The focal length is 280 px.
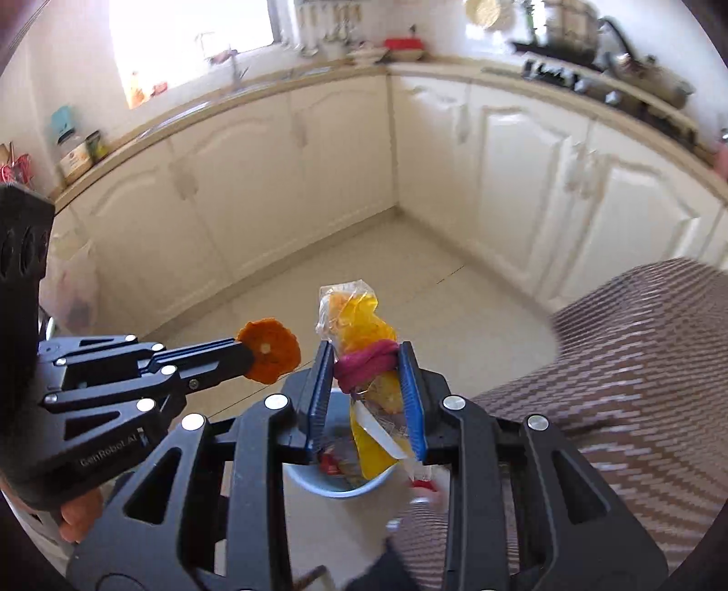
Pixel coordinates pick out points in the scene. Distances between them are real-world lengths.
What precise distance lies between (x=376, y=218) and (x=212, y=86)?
1.090m

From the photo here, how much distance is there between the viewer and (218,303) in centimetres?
112.6

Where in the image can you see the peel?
(268, 350)

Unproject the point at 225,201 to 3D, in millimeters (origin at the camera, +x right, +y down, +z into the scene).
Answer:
(-506, -285, 901)

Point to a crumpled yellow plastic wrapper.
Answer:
[359,318]

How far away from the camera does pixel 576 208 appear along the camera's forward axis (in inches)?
23.71

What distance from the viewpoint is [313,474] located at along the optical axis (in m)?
0.547

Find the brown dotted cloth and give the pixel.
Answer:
(637, 364)

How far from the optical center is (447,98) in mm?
788

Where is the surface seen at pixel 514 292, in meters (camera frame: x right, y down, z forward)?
(0.592, 0.049, 1.009)

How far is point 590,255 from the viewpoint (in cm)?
62.0

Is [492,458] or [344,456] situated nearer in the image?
[492,458]

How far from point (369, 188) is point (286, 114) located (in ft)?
1.765

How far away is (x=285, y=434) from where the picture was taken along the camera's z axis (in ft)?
0.229

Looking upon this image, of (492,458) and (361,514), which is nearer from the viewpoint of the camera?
(492,458)

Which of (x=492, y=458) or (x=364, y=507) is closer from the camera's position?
(x=492, y=458)

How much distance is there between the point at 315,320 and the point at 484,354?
63.2 centimetres

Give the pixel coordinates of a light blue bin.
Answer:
[336,484]

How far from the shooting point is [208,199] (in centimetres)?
85.3

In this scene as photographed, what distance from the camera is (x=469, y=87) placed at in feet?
2.261

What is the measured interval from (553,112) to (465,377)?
2.734ft
